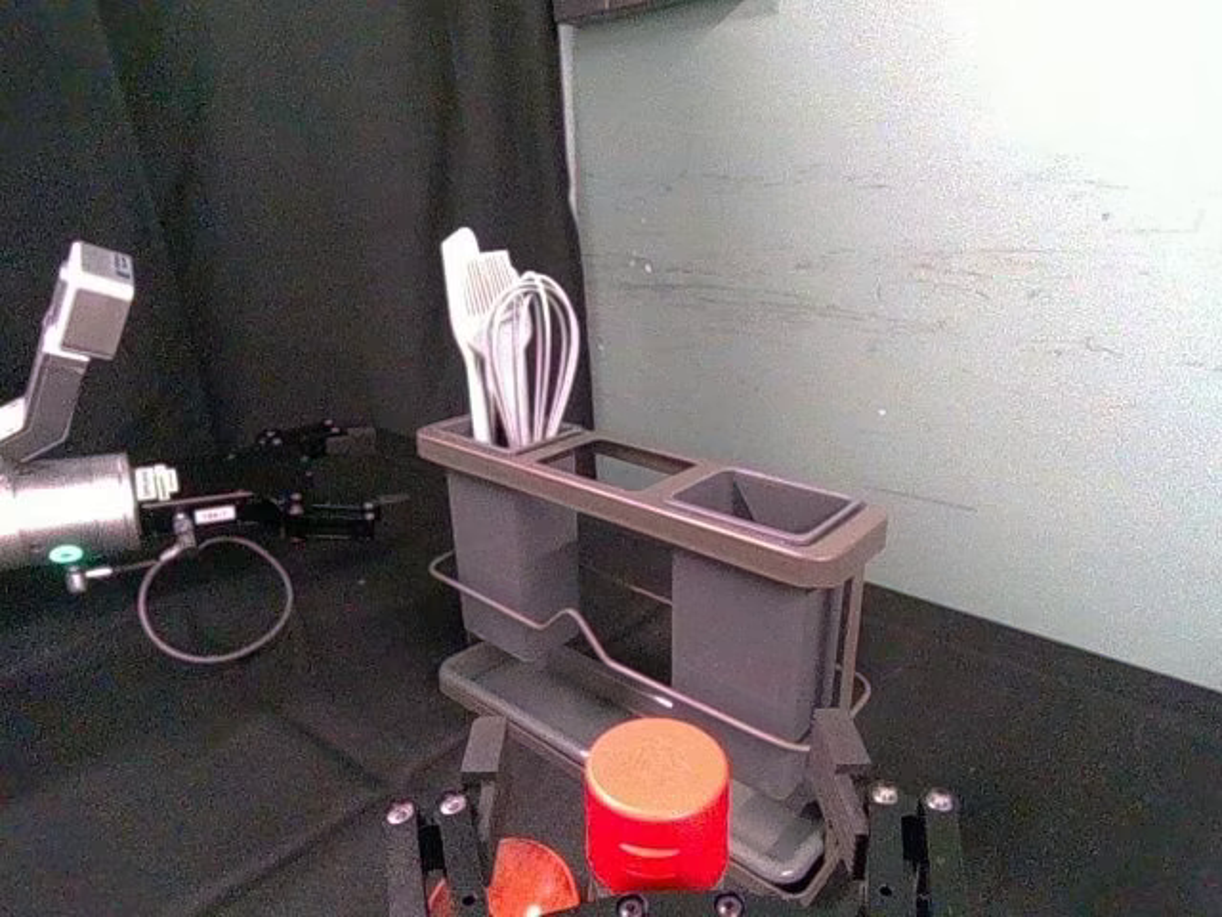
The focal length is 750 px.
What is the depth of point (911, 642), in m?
0.49
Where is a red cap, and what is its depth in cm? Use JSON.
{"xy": [653, 805], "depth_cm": 13.7}
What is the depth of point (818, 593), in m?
0.28
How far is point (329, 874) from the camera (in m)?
0.33
